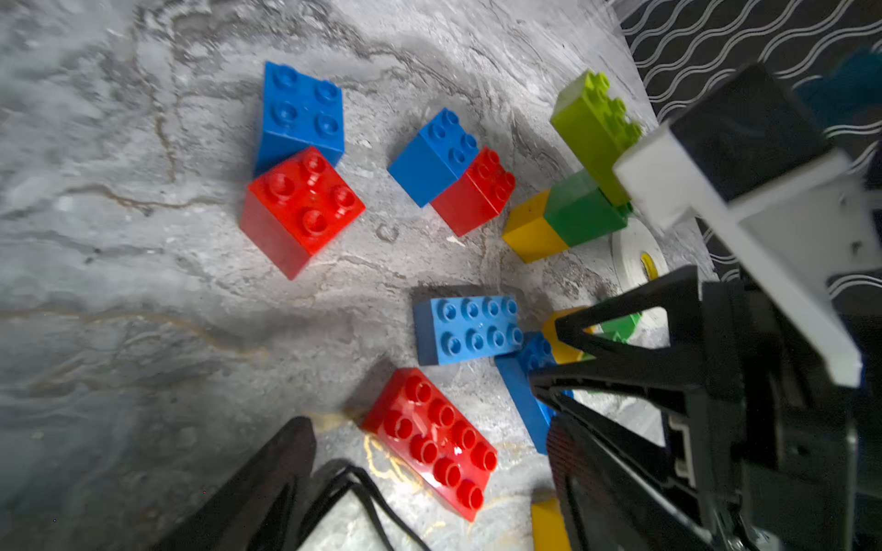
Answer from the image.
(1) If the gripper needs to reach the lime brick near <589, 121>, does it go left or right from the camera's viewpoint?
Solution: Right.
(2) In a per-half count of items, which half's total, right or left, does the lime brick near <589, 121> not add to?
Solution: Left.
